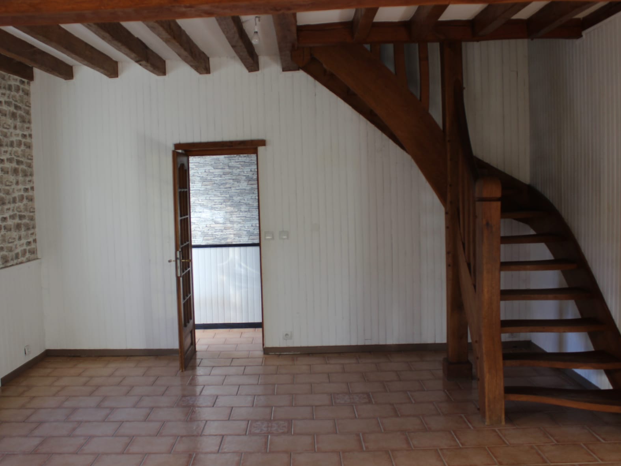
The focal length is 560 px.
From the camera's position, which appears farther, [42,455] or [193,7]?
[42,455]

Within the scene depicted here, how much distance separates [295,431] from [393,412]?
0.84 metres

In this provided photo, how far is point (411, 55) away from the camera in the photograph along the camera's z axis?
5902 mm

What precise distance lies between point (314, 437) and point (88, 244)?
11.6 feet

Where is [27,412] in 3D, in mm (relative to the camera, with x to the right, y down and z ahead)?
(-2409, 1526, 4643)

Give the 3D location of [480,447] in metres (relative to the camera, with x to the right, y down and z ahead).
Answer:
(1.16, 1.47, 3.91)

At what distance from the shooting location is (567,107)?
5110 millimetres

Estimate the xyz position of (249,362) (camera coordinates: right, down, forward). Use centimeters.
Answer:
(-65, 137, 591)

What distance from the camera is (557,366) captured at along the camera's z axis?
435cm

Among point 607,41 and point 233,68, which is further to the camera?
point 233,68

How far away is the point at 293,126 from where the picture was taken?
19.7 ft

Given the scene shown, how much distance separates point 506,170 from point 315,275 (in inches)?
91.4

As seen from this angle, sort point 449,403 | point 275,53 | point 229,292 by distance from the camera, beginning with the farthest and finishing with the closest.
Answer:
point 229,292, point 275,53, point 449,403

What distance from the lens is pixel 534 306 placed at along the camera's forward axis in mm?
6073

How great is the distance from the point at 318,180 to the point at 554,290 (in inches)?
101

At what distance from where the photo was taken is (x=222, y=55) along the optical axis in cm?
590

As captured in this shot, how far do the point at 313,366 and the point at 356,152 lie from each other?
2.28 metres

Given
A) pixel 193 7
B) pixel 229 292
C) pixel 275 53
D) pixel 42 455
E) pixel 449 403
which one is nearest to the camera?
pixel 193 7

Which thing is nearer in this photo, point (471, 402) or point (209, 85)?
point (471, 402)

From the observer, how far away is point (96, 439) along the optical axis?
410cm

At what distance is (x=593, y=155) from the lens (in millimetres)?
4693

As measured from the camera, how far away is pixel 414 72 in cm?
592

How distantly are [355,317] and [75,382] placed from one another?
2.95m
